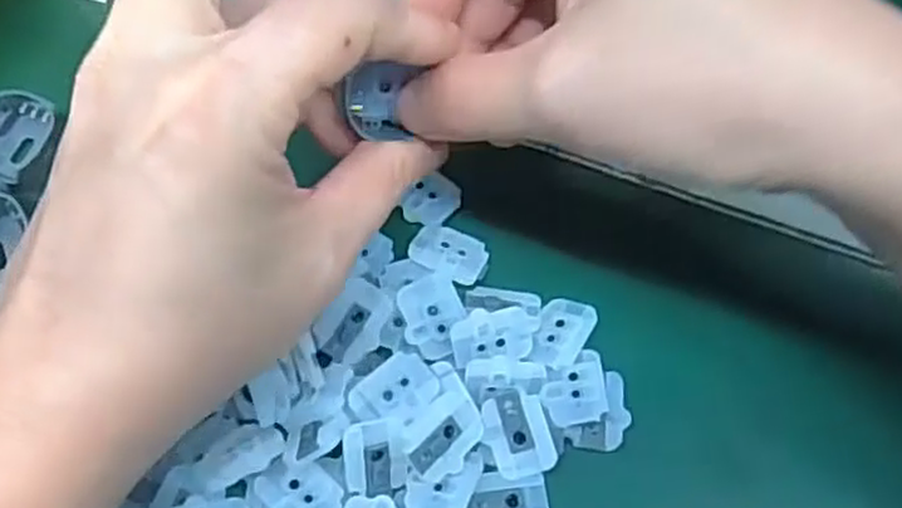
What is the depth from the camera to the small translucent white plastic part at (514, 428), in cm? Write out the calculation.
Edges: (500, 388), (529, 475)
Actual size across the view ≈ 2.4 cm
Apparent size = √((529 − 500)² + (475 − 388)²) = 92 px
Focal length ≈ 850 px
Distance from the camera = focal length × actual size ÷ apparent size = 850 × 2.4 ÷ 92 = 22.2 cm
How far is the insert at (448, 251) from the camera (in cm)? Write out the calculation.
Edges: (415, 235), (484, 270)
Actual size across the view ≈ 2.2 cm
Apparent size = √((484 − 415)² + (270 − 235)²) = 77 px
Distance from the camera = focal length × actual size ÷ apparent size = 850 × 2.2 ÷ 77 = 24.3 cm
